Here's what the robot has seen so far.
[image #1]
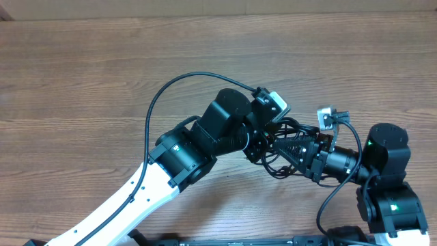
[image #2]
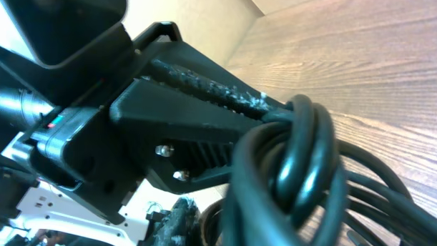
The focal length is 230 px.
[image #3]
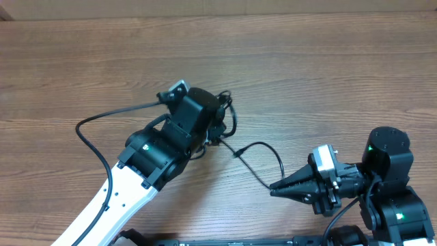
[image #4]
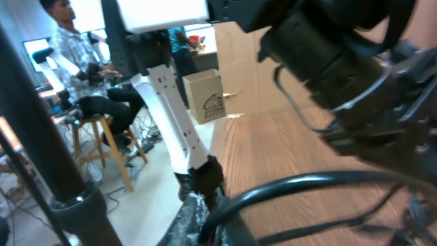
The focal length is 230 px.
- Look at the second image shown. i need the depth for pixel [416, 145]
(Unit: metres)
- 0.315 m
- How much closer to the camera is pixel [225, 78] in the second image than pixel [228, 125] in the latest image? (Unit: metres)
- 0.855 m
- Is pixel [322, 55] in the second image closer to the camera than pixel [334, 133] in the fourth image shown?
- Nope
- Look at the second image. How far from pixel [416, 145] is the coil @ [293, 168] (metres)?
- 0.354 m
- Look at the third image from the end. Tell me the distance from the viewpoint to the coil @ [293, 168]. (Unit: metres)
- 0.067 m
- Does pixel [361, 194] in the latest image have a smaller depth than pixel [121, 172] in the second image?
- Nope
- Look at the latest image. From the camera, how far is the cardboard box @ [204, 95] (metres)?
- 3.115 m
